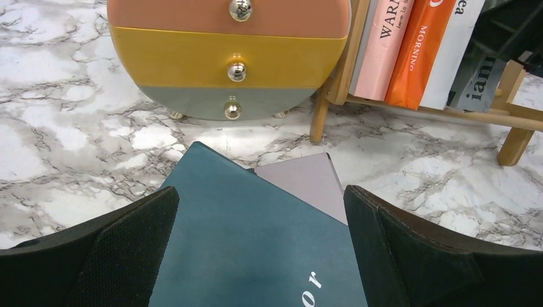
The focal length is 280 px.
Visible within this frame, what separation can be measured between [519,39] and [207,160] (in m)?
0.306

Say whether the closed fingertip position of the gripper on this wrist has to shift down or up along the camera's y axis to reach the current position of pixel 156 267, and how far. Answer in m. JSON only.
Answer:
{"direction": "down", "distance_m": 0.031}

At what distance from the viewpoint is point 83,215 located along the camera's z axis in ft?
1.090

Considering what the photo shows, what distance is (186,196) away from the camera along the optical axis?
8.24 inches

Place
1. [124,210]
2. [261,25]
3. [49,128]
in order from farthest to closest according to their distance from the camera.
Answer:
[49,128] > [261,25] > [124,210]

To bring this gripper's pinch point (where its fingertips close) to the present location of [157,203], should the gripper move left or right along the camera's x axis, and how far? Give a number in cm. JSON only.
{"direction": "left", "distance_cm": 4.5}

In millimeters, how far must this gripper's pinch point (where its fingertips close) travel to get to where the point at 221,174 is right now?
79

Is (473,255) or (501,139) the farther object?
(501,139)

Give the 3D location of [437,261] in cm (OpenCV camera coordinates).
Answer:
(4.0, 2.6, 6.8)

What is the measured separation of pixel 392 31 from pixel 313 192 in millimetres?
179

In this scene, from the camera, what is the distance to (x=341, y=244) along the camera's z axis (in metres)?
0.216

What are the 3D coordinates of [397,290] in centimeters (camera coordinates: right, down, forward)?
(4.0, 4.4, 9.0)

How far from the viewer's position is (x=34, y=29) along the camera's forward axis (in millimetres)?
417

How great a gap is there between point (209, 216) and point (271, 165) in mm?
91

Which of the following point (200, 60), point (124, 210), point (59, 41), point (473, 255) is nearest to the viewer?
point (473, 255)

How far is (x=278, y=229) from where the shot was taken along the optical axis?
0.695 ft

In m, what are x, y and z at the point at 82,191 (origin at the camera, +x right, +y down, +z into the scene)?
(-0.239, 0.043, 0.342)

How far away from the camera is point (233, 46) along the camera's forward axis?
267 mm

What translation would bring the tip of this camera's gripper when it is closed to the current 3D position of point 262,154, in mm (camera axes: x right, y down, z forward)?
(-9, -22, 256)

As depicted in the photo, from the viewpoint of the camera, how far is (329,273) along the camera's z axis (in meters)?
0.205

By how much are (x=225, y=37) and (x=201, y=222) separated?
0.168 meters

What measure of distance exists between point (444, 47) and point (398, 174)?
204 mm

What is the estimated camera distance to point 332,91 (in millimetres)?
349

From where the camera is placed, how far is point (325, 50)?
291mm

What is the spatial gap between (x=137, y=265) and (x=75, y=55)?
439 mm

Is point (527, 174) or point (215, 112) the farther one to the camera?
point (527, 174)
